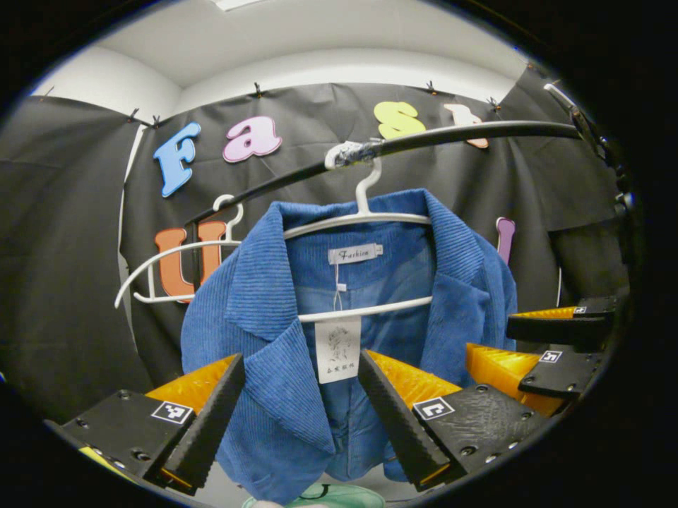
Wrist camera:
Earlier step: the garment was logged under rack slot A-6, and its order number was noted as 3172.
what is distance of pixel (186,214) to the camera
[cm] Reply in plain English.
Roughly 62.7 cm.
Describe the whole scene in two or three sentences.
A blue corduroy jacket with a paper tag hangs on a white hanger from a curved black rail, with an empty white hanger to its left. Behind it, colourful letters are fixed to black fabric below a white wall and ceiling. Black and orange gripper fingers with square printed markers reach in from the bottom and right.
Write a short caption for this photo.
Robot grippers facing a hanging jacket
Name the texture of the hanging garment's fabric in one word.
Ribbed
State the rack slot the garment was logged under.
Slot A-6
